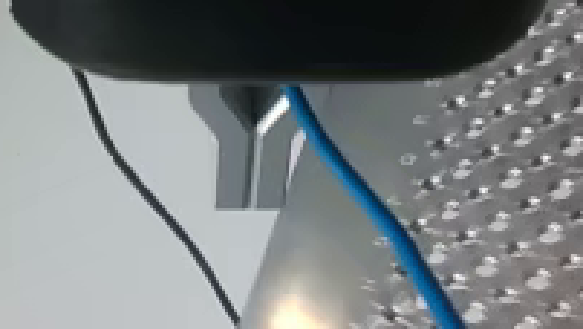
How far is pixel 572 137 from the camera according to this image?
1.265 ft

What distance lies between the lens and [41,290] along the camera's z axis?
47.14 inches

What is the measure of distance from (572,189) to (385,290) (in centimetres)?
8.6

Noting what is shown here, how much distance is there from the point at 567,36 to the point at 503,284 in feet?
0.382

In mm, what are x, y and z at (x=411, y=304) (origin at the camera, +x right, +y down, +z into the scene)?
(49, 58, 373)

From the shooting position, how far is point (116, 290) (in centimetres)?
116.8

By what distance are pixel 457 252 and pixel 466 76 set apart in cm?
8.3

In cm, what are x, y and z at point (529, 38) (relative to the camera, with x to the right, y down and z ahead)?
(10.5, -5.6, 40.9)

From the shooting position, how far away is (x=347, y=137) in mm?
412

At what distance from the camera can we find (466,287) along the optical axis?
0.370 metres

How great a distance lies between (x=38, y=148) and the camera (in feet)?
4.259

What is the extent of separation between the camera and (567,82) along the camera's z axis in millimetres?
397

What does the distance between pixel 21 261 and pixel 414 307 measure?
0.961m

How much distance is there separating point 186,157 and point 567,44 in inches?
33.07

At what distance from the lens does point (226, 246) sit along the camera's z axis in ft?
3.697

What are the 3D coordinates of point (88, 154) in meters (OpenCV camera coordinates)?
(-0.299, -0.015, 1.270)

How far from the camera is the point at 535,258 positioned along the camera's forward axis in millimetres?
368

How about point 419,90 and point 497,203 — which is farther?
point 419,90

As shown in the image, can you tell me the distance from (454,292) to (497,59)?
0.110 m
